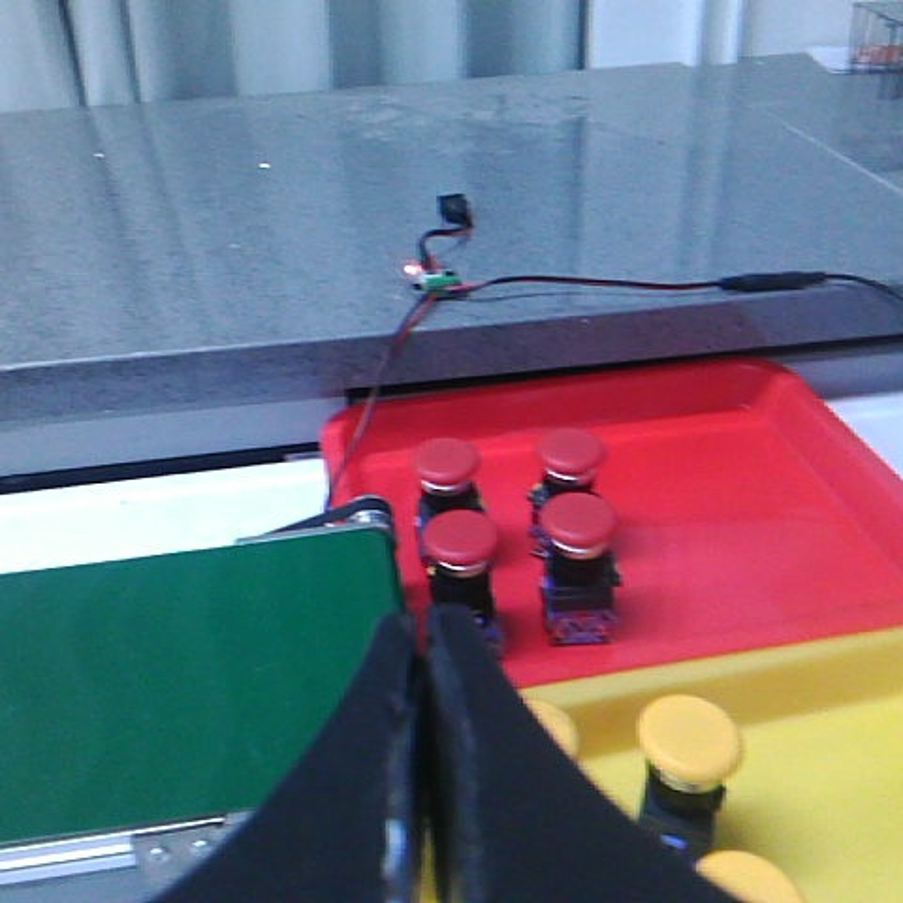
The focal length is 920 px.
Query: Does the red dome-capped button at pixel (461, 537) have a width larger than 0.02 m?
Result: Yes
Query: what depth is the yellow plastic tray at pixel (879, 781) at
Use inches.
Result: 16.2
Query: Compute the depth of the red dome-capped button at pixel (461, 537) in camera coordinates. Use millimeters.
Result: 446
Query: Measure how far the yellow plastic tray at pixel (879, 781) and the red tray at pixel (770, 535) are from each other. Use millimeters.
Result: 165
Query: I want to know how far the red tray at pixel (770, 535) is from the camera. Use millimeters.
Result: 548
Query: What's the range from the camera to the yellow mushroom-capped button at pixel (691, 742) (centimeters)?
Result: 34.4
